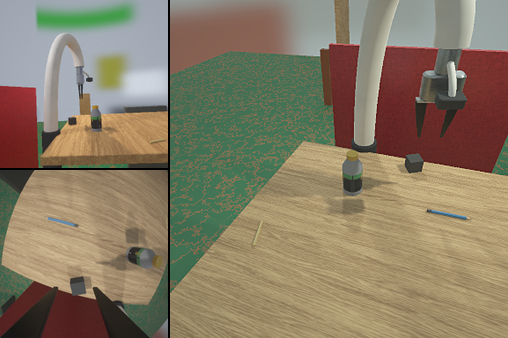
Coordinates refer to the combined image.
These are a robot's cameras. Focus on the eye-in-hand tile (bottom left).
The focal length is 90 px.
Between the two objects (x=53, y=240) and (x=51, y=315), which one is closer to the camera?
(x=53, y=240)

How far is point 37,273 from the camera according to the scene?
263mm

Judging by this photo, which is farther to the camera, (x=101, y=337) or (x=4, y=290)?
(x=4, y=290)

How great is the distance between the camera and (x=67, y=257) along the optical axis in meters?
0.266

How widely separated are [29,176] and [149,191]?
146.9 centimetres

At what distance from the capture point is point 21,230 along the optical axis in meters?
0.238

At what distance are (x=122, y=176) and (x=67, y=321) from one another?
0.816 metres

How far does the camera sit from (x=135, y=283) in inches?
12.11

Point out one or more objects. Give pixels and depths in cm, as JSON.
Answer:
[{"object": "block", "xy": [77, 286], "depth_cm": 23.9}, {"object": "pencil", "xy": [62, 221], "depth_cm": 24.3}, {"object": "bottle", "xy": [143, 257], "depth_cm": 19.7}]

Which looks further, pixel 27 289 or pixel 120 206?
pixel 27 289

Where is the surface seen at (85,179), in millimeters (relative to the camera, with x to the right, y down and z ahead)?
(12, -254, 236)

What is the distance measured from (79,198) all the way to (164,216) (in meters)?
0.402

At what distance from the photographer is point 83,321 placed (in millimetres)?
504

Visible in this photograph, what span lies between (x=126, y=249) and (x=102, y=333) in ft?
1.822

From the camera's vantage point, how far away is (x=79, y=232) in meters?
0.260

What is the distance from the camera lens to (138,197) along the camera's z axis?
0.864 ft

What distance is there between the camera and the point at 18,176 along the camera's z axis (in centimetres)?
60.2

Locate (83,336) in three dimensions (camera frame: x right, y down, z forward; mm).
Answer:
(8, 480, 371)
